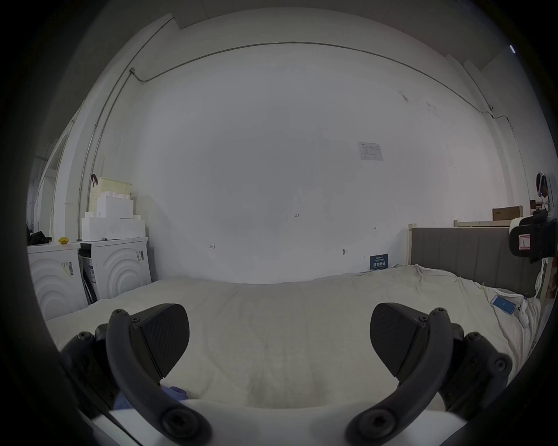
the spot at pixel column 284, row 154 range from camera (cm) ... 118.2
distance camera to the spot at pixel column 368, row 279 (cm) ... 90.9
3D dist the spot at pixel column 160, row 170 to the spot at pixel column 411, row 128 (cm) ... 250.1
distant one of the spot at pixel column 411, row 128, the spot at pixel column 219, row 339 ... spot at pixel column 411, row 128
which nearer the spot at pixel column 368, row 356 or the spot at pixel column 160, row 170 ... spot at pixel column 368, row 356
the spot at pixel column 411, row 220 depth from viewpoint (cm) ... 112.8
